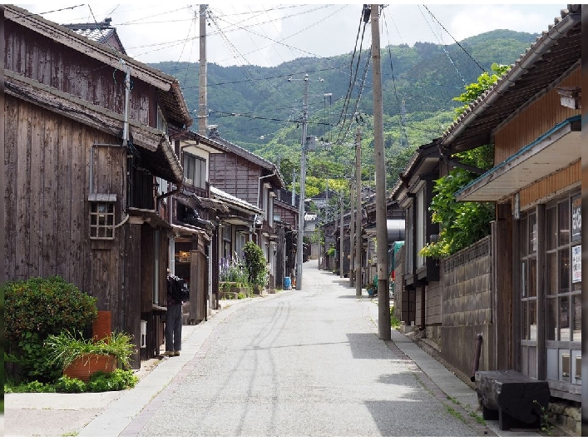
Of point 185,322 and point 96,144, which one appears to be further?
point 185,322

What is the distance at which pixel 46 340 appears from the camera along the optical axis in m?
14.7

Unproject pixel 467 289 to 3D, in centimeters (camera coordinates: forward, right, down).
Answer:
(1665, 325, 128)

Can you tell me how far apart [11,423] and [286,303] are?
2583 cm

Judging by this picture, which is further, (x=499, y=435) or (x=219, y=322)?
(x=219, y=322)

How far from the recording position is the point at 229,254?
140 feet

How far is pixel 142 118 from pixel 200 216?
1251 cm

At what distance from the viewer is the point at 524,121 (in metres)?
13.3

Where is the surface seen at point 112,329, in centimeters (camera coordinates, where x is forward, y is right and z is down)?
(1588, -323, 194)

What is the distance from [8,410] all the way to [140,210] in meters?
5.18

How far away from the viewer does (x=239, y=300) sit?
38588mm

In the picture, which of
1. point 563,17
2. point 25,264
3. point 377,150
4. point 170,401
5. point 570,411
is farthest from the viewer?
point 377,150

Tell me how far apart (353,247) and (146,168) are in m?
38.1

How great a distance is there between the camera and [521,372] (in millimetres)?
13055

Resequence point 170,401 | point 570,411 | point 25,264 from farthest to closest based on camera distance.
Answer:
point 25,264, point 170,401, point 570,411

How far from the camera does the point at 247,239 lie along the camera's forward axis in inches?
1920

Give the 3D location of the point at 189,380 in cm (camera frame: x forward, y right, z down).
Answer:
(1564, -184, 281)

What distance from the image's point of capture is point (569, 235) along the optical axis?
10.9 metres

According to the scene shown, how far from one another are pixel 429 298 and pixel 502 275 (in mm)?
10265

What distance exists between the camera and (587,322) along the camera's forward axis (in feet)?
15.5

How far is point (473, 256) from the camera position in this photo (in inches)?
634

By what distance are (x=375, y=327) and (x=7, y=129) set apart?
595 inches

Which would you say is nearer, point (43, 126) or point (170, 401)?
point (170, 401)
